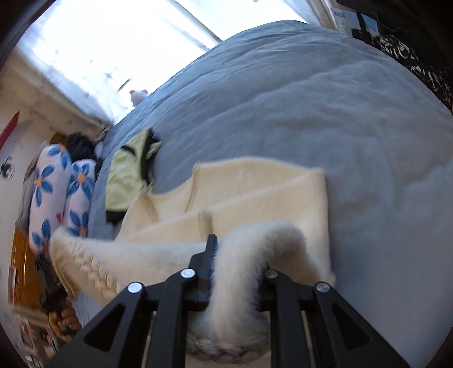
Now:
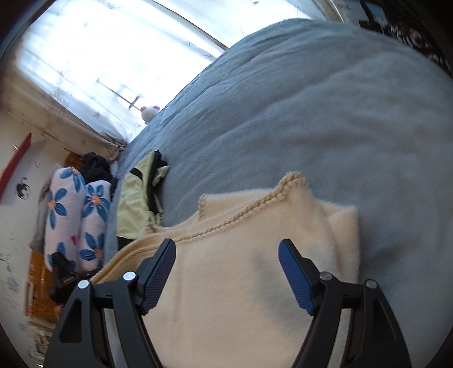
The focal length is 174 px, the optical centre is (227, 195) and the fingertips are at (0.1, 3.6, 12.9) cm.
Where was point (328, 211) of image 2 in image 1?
[299, 172]
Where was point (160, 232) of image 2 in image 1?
[153, 199]
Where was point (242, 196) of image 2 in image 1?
[232, 163]
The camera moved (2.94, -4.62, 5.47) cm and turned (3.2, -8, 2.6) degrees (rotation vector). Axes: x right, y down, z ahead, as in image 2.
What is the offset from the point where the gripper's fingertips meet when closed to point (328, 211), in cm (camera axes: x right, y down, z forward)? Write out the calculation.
In image 1: (299, 172)
Lens distortion: too large to triangulate
Depth by eye ≈ 17.3 cm
Right of the camera ≈ 11.5 cm
Down from the camera ≈ 1.8 cm
From the fingertips = (right, down, depth) - fingertips = (11.5, 1.8, 17.3) - (0.1, 3.6, 12.9) = (11.4, -1.8, 4.4) cm
Between the fingers? no
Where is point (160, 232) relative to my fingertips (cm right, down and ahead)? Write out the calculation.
In image 1: (153, 199)
Lens distortion: too large to triangulate
Depth by eye ≈ 34.8 cm
Right of the camera ≈ -14.5 cm
Down from the camera ≈ 8.1 cm
From the fingertips = (right, down, depth) - fingertips = (-14.5, 8.1, 34.8) - (0.1, 3.6, 12.9) = (-14.6, 4.5, 21.9) cm
Between the fingers? no
